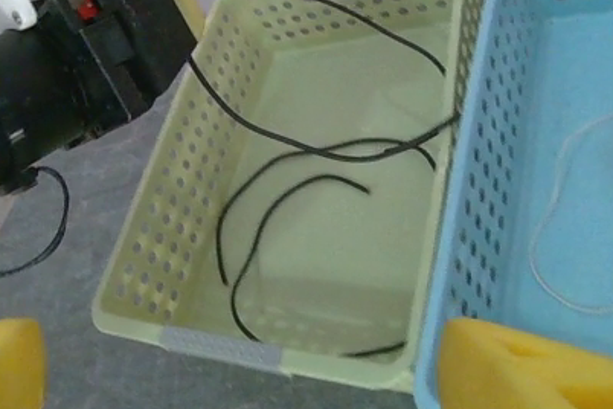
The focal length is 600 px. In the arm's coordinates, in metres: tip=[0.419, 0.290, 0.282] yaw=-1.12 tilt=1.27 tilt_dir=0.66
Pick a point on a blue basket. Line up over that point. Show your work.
Blue basket: pixel (478, 142)
Going straight down, the gripper lands: below the image
Error right in the image ≈ 0.026 m
Error up in the image ≈ 0.164 m
Image right, in the arm's axes = (cos(yaw), sin(yaw)) = (cos(-1.12), sin(-1.12)) = (0.436, -0.900)
Image up, in the arm's axes = (-sin(yaw), cos(yaw)) = (0.900, 0.436)
Move = error right × image right + error up × image up = 0.026 × (0.436, -0.900) + 0.164 × (0.900, 0.436) = (0.159, 0.048) m
Goal = tip + move = (0.419, 0.290) + (0.159, 0.048) = (0.578, 0.338) m
Length of the move = √(0.159² + 0.048²) = 0.166 m
Already lined up (within 0.02 m)? 0.166 ≥ 0.02, so no
